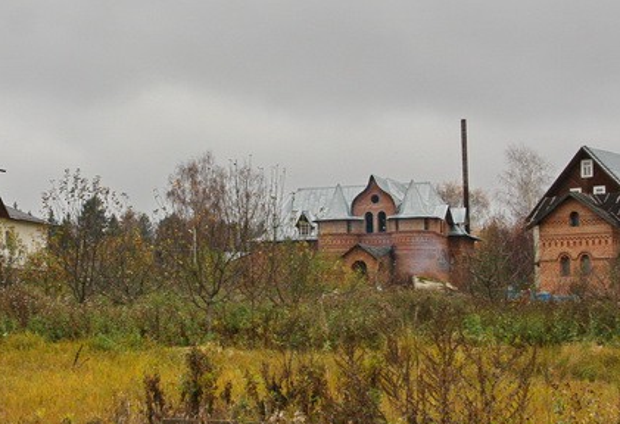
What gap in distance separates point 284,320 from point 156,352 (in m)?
1.98

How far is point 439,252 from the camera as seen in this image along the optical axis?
52280mm

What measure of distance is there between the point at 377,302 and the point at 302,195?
39.0 meters

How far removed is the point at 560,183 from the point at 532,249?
15.4 ft

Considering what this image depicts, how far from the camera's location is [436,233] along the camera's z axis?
52.2 metres

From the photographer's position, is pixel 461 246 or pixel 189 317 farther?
pixel 461 246

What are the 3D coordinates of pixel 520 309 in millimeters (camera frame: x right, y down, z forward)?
(3113, 1441, 15491)

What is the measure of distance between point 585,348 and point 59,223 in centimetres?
1081

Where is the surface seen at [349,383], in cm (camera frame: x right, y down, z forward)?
(24, 105, 637)

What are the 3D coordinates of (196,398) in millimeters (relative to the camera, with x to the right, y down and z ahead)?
(-842, 1375, 7642)

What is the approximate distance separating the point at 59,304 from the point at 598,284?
47.9 feet

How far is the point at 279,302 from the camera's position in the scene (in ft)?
55.2

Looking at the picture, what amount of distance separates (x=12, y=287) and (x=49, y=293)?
5.82ft

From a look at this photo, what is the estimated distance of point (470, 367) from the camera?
31.6 feet

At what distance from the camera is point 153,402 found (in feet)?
23.5

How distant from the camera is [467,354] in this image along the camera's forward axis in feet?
20.4

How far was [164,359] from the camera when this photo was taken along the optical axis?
463 inches

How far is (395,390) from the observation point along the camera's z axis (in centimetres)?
601

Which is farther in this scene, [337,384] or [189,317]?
[189,317]

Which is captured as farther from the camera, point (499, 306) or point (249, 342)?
point (499, 306)

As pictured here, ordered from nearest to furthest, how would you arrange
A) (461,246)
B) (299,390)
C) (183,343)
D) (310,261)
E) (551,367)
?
(299,390), (551,367), (183,343), (310,261), (461,246)

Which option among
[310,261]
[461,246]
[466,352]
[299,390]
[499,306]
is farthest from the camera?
[461,246]

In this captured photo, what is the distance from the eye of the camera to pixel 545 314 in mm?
14484
